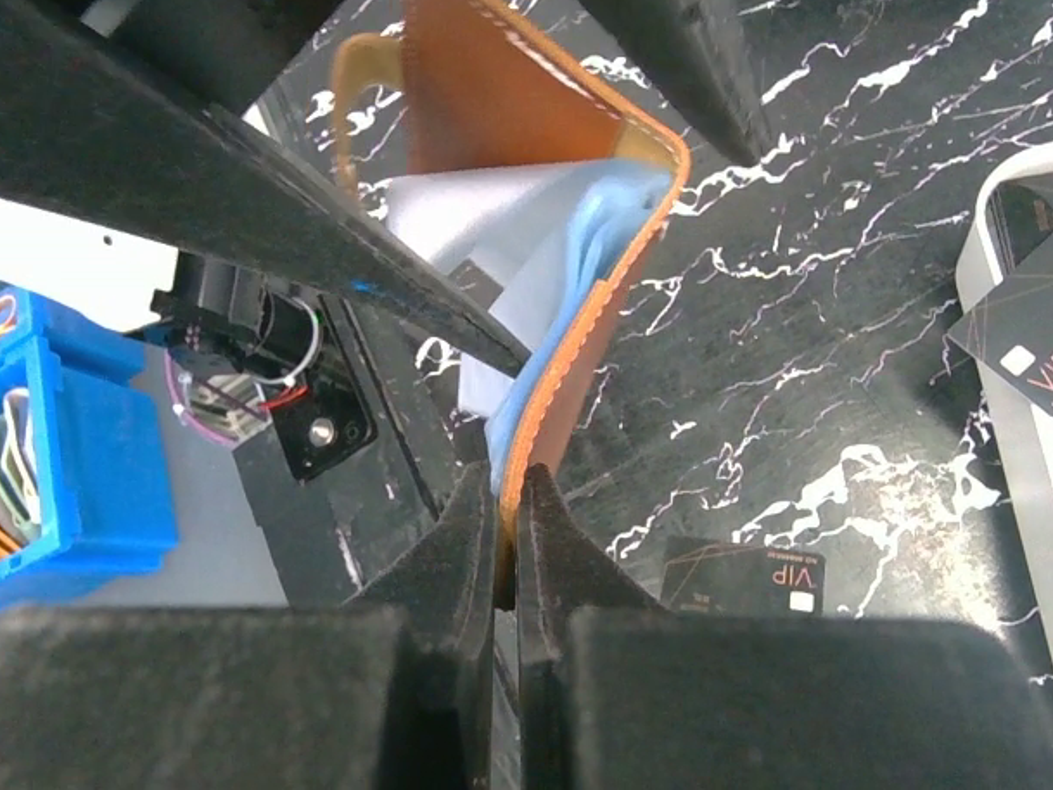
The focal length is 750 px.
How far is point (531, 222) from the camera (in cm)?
14.1
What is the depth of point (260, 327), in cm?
48.2
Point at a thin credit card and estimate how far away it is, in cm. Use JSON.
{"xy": [744, 581], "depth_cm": 40.4}
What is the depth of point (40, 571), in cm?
46.6
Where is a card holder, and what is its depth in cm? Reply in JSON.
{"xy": [509, 108], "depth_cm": 14.4}
